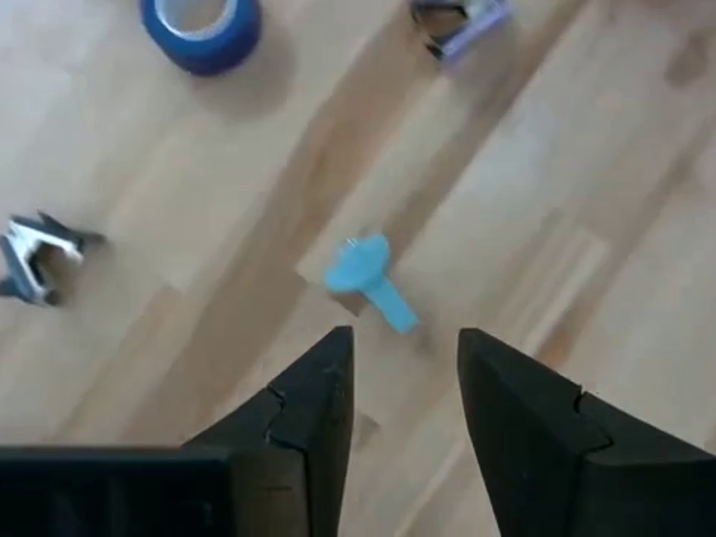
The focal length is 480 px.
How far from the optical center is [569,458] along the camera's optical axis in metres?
0.06

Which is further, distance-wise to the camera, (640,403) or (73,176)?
(73,176)

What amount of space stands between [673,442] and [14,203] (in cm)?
33.6

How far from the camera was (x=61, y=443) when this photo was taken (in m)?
0.27

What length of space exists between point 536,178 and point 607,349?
10.3cm

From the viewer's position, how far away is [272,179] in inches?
10.95

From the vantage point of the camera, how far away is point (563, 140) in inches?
10.74

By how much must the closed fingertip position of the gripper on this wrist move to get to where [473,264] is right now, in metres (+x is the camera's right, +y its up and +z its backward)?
(0.054, 0.022, -0.160)

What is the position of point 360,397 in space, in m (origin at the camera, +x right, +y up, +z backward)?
(0.001, -0.071, -0.266)

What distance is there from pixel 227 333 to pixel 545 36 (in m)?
0.25

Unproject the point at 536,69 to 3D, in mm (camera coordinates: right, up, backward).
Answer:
(103, 115, -277)

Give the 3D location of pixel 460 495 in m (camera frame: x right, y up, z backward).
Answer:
(0.056, -0.124, -0.260)

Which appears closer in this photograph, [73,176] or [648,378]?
[648,378]

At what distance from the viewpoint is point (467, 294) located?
268 mm

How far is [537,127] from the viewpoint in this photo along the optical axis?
0.899ft

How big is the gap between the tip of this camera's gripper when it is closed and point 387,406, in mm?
166

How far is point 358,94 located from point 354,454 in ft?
0.67

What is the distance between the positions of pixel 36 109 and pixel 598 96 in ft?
1.08

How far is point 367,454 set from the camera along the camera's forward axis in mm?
264

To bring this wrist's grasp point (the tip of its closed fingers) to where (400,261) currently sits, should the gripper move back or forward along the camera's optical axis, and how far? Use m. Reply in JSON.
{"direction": "forward", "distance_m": 0.162}

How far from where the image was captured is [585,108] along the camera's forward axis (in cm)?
27.4

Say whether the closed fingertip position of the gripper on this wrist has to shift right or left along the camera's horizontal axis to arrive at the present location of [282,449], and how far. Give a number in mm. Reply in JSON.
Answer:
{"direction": "left", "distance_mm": 19}

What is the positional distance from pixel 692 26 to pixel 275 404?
332 mm

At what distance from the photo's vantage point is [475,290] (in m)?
0.27
